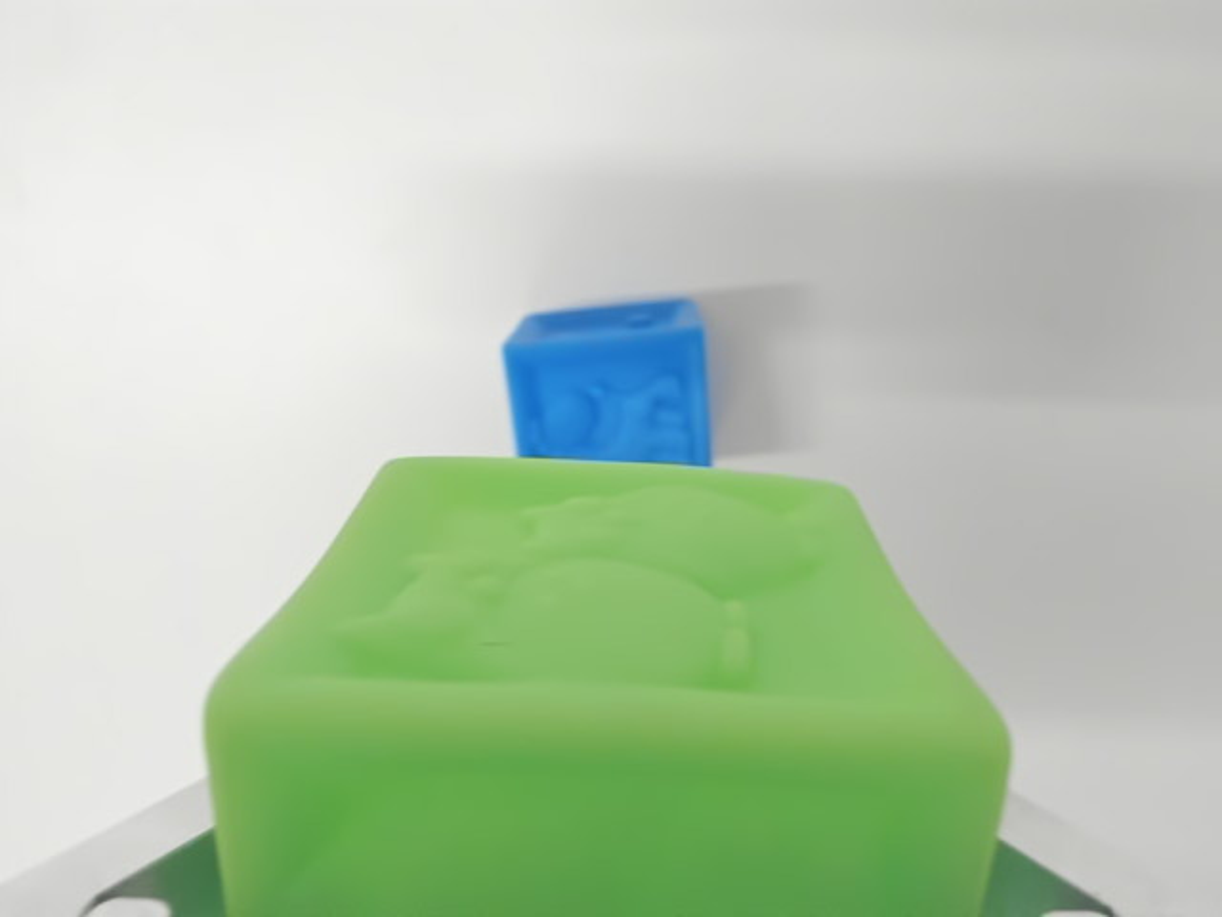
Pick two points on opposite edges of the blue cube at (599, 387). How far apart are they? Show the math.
True size ~ 5.2 cm
Opposite edges: (510, 393), (705, 381)
Apparent size = sqrt((705 - 510)**2 + (393 - 381)**2) = 195 px
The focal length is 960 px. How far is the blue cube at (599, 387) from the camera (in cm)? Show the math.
Distance from the camera = focal length * true size / apparent size = 960 * 5.2 / 195 = 25.6 cm
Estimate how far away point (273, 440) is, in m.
0.318
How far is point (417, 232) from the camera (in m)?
0.299
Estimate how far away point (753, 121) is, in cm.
28.8
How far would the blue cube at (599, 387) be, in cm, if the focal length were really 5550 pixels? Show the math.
Distance from the camera = focal length * true size / apparent size = 5550 * 5.2 / 195 = 148.0 cm
